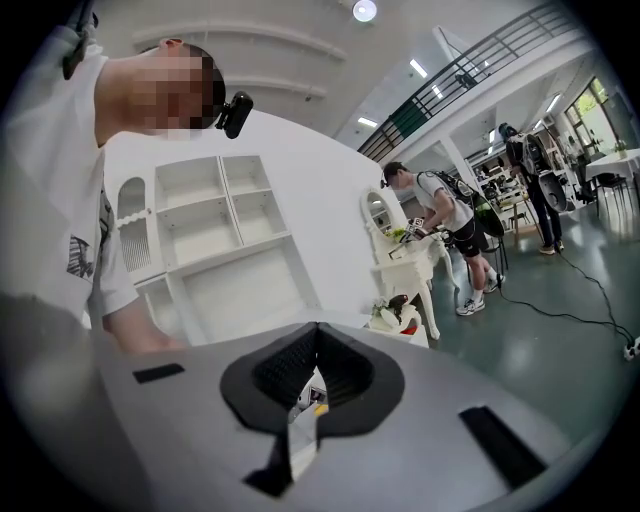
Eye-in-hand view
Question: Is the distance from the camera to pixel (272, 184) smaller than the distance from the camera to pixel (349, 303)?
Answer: yes

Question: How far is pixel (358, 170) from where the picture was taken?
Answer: It's about 5.9 ft away.

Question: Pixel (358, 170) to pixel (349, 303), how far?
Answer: About 5.3 ft, straight-line.

